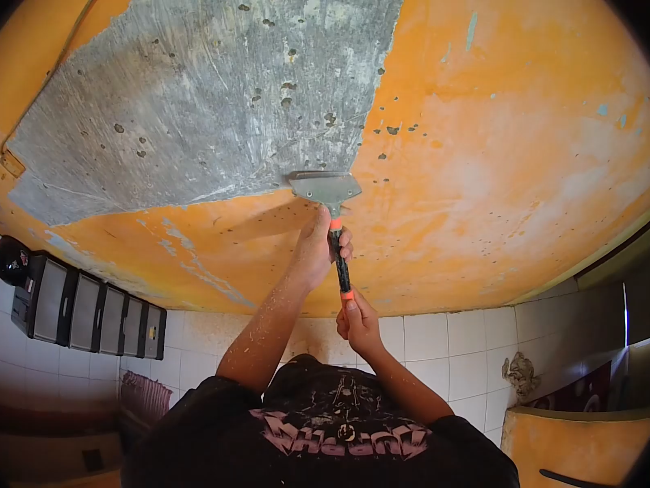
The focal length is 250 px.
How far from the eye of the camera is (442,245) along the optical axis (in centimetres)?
60.6

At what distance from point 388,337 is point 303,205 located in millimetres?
1233

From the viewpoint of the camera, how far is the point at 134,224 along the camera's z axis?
47.6cm

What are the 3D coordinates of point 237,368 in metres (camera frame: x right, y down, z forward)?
(-0.139, 0.200, 0.348)

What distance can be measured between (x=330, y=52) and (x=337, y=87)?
0.147 feet

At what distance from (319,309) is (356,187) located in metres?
1.163

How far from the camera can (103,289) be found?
0.967 meters

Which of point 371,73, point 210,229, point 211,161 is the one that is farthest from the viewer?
point 210,229

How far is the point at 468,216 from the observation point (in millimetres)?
467

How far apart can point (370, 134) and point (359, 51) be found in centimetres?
11.8

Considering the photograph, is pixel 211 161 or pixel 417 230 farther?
pixel 417 230

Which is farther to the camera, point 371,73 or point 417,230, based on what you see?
point 417,230

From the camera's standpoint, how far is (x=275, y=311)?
37.3 centimetres

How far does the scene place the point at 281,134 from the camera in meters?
0.294

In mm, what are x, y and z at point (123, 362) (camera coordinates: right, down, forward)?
(-1679, 983, 1407)

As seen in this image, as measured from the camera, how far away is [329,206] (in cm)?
37.1

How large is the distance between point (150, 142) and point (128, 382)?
6.876 ft

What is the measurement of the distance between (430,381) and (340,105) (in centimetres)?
154.2

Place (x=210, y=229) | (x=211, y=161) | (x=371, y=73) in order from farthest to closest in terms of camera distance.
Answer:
(x=210, y=229) → (x=211, y=161) → (x=371, y=73)

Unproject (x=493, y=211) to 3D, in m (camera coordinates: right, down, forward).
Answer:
(0.361, -0.073, 0.444)

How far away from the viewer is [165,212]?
44.6 cm

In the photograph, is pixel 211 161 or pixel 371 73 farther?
pixel 211 161

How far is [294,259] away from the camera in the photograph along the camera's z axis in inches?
14.75
